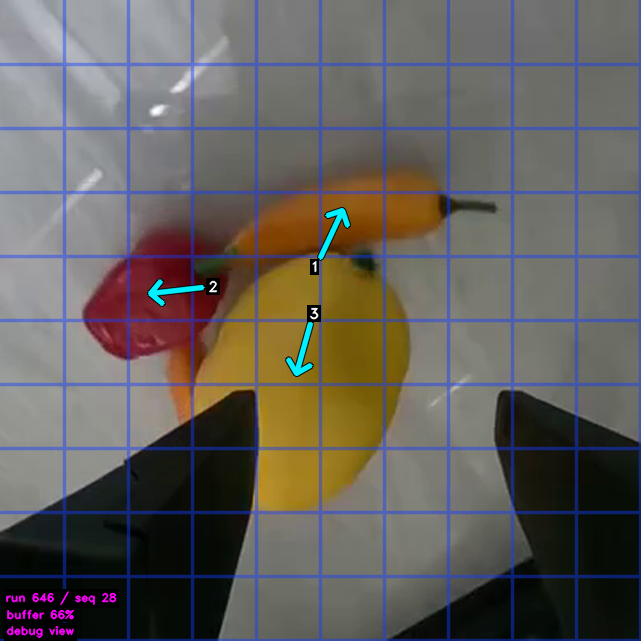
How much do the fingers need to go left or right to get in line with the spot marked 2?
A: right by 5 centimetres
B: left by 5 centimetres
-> B
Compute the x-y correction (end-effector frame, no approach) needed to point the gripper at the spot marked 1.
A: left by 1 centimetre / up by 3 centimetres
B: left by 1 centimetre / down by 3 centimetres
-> A
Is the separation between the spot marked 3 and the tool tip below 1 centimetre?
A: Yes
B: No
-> B
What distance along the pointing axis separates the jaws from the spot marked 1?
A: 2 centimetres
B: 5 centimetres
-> B
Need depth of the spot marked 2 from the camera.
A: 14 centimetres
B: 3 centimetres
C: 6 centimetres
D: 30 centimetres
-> A
